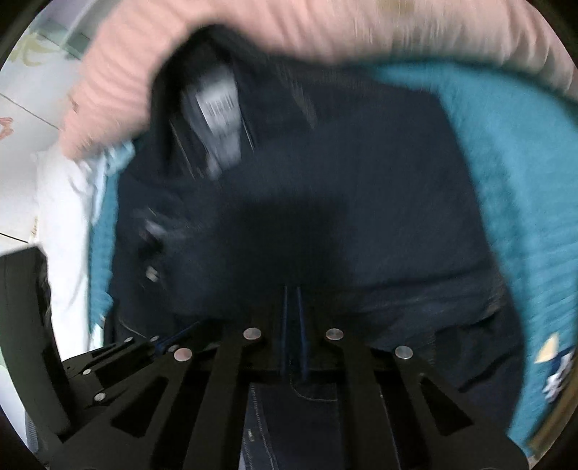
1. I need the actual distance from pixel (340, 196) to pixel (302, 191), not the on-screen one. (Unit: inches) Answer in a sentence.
The segment joining pixel (340, 196) and pixel (302, 191) has a length of 1.2 in.
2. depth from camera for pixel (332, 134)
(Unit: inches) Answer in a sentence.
From the lens, pixel (332, 134) is about 6.7 in away.
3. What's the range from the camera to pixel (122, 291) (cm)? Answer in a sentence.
The depth of pixel (122, 291) is 25.0 cm.
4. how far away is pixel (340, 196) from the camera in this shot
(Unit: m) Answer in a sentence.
Pixel (340, 196) sits 0.162 m from the camera.
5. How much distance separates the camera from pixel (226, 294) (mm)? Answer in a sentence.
From the viewpoint of this photo, pixel (226, 294) is 182 mm away.
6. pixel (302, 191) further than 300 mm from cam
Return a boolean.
False
